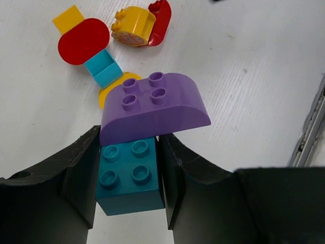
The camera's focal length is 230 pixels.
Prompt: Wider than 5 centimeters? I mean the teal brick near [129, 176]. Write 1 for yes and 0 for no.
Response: 0

